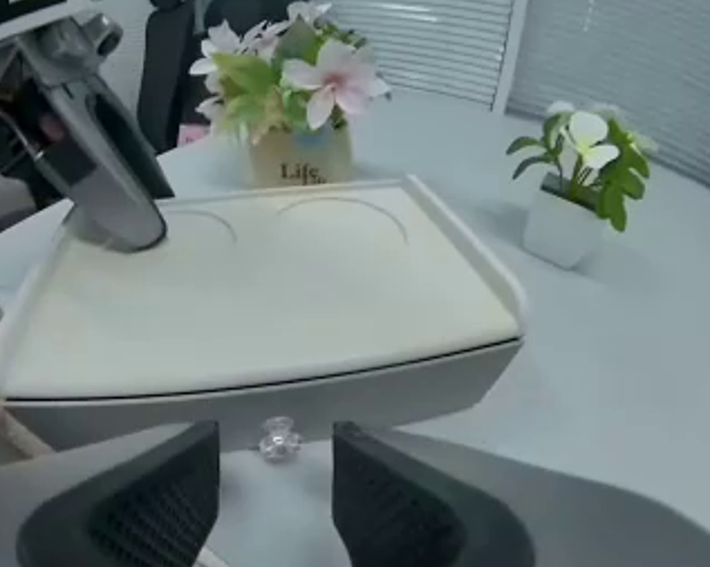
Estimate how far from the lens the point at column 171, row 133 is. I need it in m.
0.907
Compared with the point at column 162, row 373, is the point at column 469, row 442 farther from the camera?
yes
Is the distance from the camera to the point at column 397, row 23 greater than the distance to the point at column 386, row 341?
yes
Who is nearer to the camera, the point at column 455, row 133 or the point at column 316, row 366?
point at column 316, row 366
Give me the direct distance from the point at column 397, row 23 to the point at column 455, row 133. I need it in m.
0.441
